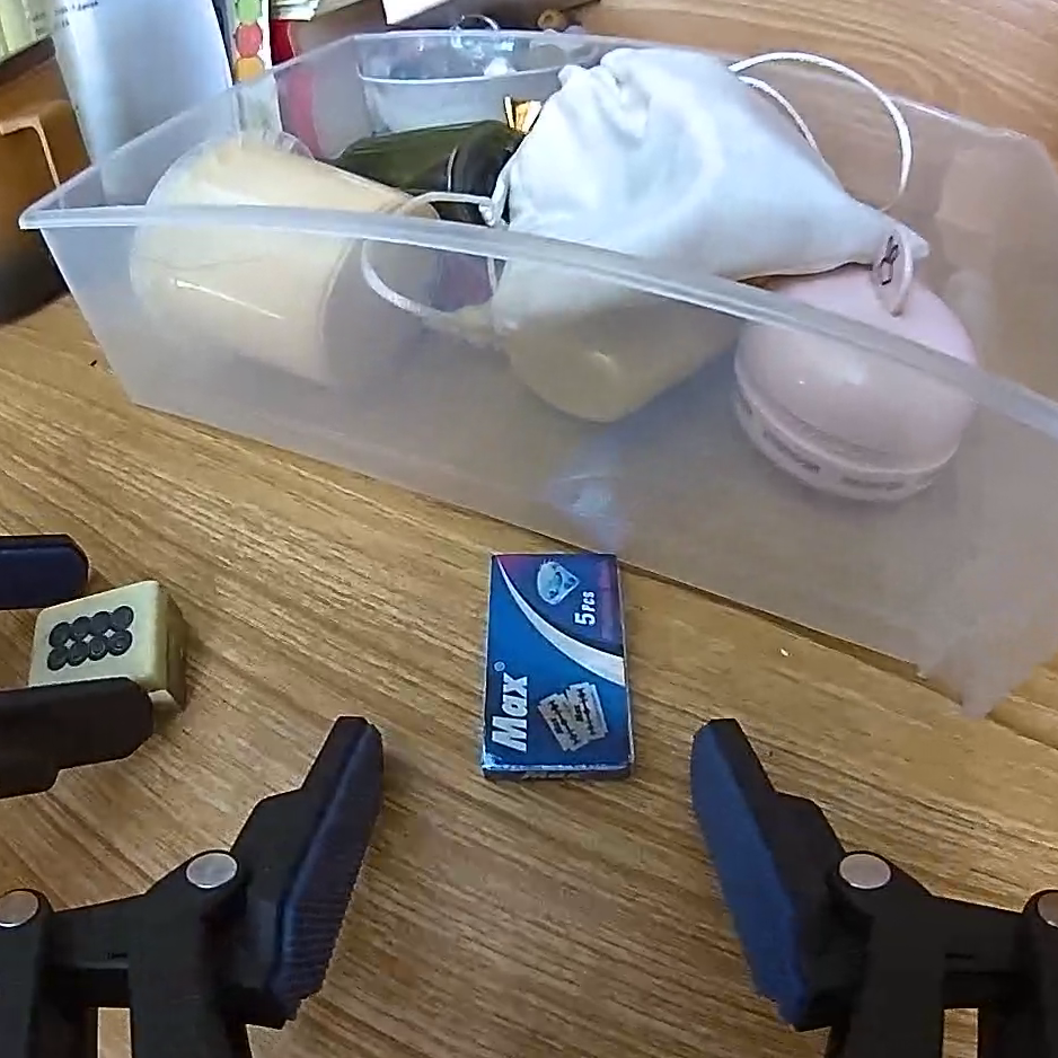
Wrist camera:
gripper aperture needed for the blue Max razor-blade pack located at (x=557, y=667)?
The blue Max razor-blade pack located at (x=557, y=667) has a width of 2.7 cm.
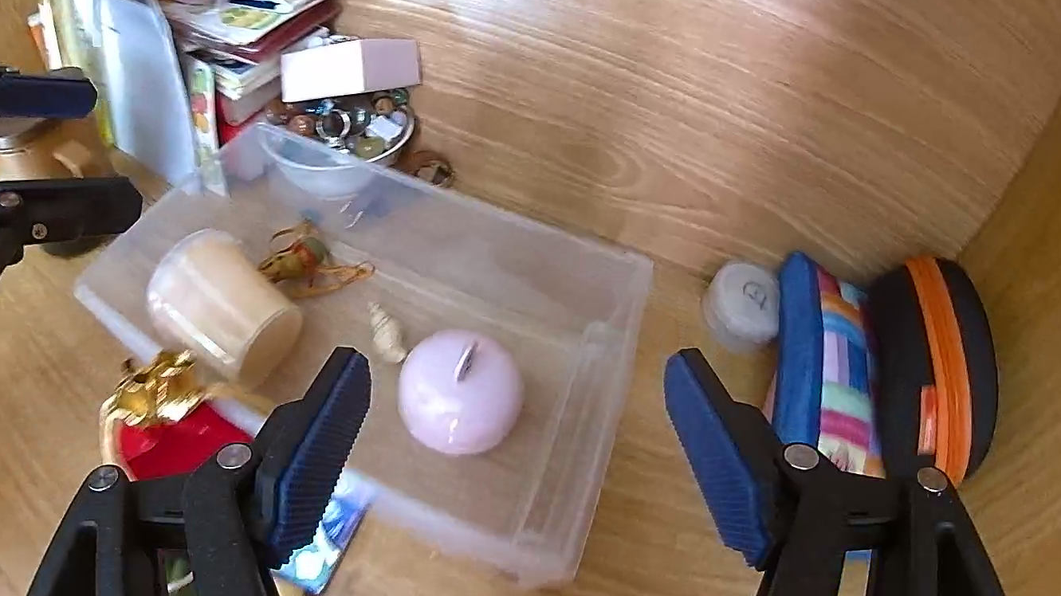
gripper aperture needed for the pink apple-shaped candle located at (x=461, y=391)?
The pink apple-shaped candle located at (x=461, y=391) has a width of 6.0 cm.
